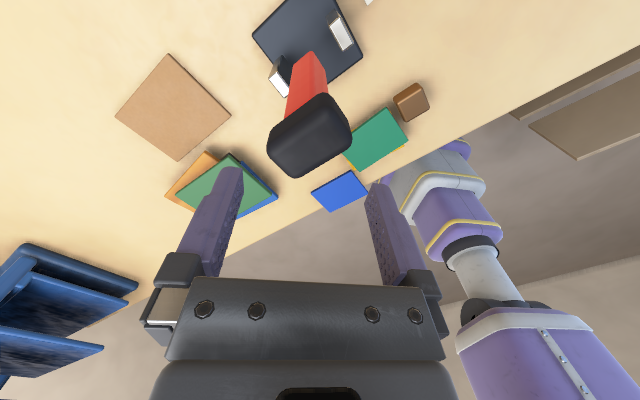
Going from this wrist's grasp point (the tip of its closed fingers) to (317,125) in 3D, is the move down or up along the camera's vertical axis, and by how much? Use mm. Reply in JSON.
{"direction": "up", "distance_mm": 37}

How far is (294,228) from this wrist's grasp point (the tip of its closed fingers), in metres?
1.71

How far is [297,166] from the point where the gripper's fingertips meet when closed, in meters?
0.04

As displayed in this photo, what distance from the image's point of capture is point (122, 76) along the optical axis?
1.318 feet

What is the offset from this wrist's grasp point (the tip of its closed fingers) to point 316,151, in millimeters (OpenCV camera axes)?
(4, -24, 23)

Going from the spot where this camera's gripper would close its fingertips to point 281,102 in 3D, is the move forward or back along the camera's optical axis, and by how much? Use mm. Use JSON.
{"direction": "forward", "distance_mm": 311}

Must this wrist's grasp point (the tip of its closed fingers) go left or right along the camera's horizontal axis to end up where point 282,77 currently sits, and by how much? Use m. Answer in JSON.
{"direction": "left", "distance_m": 0.045}

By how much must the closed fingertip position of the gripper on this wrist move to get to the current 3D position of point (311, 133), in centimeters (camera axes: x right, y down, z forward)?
(0.1, -3.3, 1.4)

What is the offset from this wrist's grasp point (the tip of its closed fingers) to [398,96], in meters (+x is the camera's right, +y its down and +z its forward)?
(0.149, -0.181, 0.295)

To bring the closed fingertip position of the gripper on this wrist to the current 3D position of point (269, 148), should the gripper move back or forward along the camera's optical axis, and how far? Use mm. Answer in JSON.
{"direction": "forward", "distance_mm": 24}

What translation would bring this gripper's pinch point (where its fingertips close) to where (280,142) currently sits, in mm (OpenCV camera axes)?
(-19, -29, 20)

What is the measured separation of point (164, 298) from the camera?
6.7 centimetres

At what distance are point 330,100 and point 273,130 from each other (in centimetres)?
4.5

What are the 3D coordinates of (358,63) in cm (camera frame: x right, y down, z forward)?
(6.6, -23.3, 39.9)

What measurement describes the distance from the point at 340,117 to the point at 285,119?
41 mm

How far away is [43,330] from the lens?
38.24 inches

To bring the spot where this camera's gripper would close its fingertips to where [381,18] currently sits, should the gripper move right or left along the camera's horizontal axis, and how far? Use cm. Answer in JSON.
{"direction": "right", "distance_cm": 10.1}

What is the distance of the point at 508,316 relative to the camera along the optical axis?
0.40 metres

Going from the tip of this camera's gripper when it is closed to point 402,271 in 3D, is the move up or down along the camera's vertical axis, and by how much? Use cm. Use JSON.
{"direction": "down", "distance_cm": 3.5}

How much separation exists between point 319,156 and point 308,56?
0.16 m
